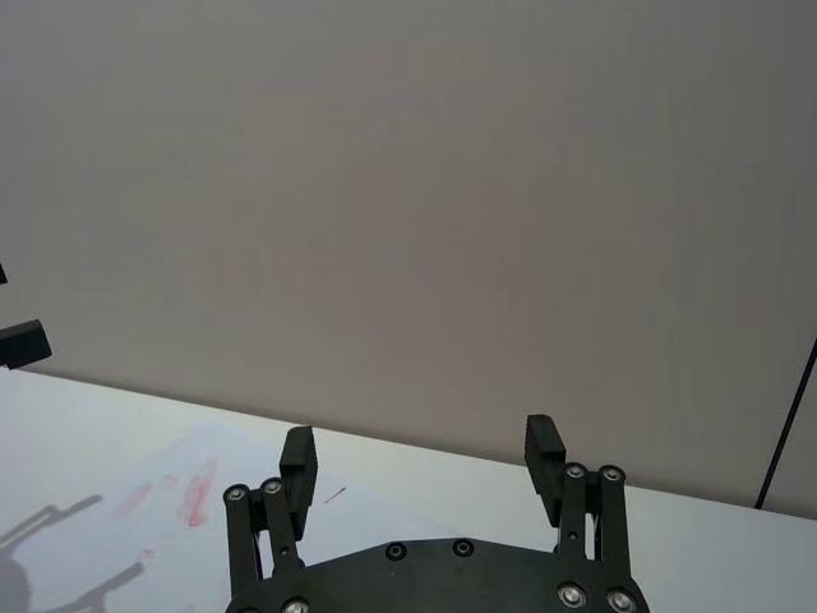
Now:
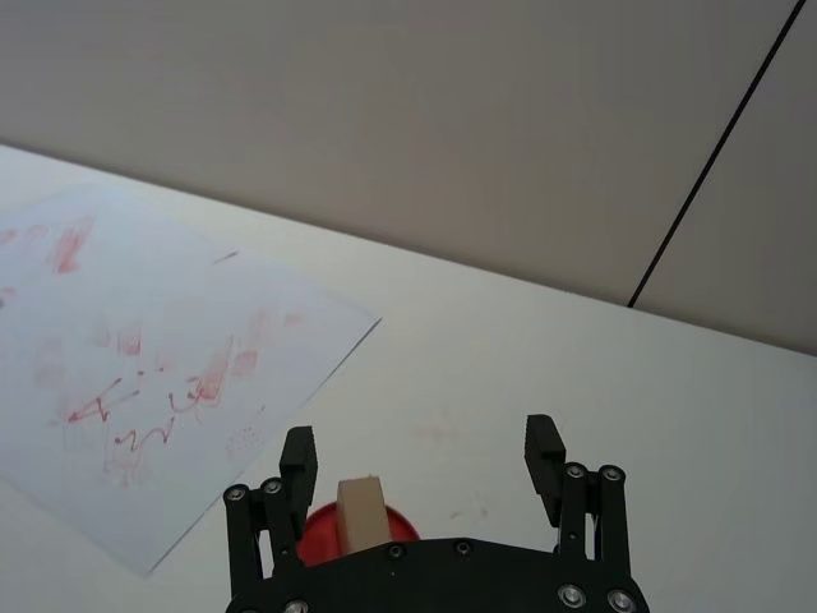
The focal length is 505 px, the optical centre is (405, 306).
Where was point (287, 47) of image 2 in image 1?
[385, 302]
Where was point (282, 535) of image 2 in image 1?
on the gripper
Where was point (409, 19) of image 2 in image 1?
[492, 273]
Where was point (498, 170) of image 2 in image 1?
[591, 387]
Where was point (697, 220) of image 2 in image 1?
[813, 420]
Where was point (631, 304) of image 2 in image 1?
[759, 507]
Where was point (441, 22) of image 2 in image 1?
[522, 272]
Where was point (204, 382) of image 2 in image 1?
out of view
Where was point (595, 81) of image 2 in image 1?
[675, 306]
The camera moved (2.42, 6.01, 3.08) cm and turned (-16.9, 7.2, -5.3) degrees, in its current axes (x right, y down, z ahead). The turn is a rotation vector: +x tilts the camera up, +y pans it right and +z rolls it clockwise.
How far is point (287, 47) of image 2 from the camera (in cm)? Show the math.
In image 1: (385, 302)
Lens distortion: small
With the camera's turn undone = (385, 302) rotated by (16.9, -7.2, 5.3) degrees = (326, 142)
Parallax in y = 142 - 47 = 95 px
Pixels from centre = 142 - 306 = -164 px
Depth = (focal length * move down - pixels from centre * move ahead) / parallax = (505 * 6.01 - (-164) * 3.08) / 95 = (3035.05 - (-505.12)) / 95 = 3540.17 / 95 = 37.3 cm
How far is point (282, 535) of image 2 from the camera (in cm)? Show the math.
In image 1: it moves with the camera, so can't triangulate
Depth by eye: about 13.3 cm
